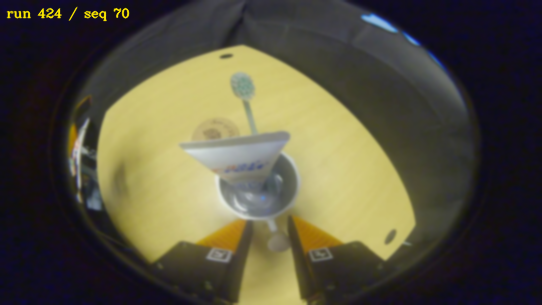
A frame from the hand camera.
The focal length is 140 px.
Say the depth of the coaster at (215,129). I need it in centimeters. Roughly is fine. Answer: 25
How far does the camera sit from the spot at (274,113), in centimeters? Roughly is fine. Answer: 29
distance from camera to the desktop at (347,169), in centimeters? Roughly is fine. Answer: 26
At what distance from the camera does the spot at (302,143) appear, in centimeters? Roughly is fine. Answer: 27
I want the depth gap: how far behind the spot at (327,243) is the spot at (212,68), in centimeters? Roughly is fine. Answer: 26
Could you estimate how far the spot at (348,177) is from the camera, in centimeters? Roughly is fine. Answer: 25
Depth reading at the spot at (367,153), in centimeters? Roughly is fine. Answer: 28
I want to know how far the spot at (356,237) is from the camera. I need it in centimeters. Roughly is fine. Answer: 19
